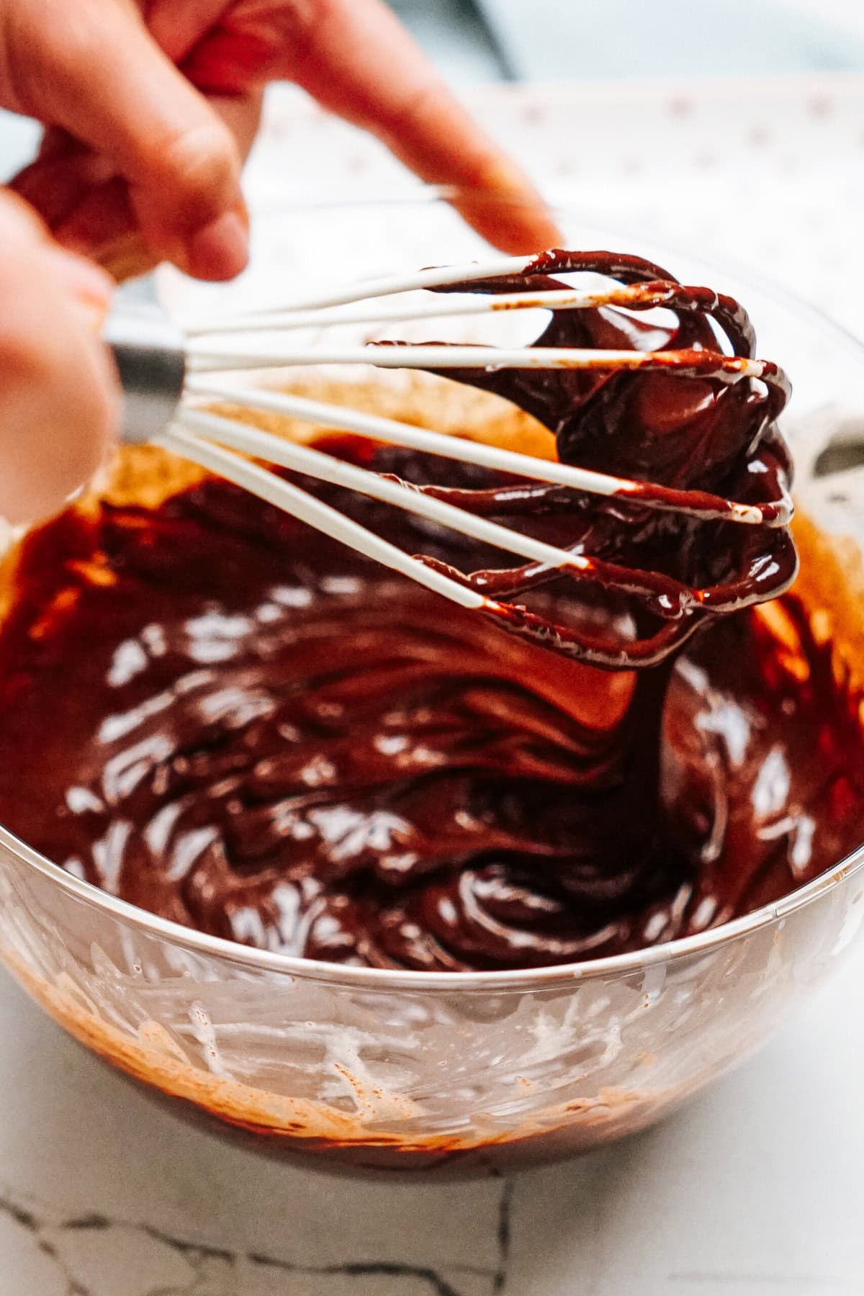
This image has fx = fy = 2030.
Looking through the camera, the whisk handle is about 319 mm away.
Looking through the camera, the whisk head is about 395 mm away.
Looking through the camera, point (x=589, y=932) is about 413 mm away.
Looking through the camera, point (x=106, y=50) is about 407 mm away.
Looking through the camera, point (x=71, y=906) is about 323 mm away.
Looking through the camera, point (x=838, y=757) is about 430 mm away.
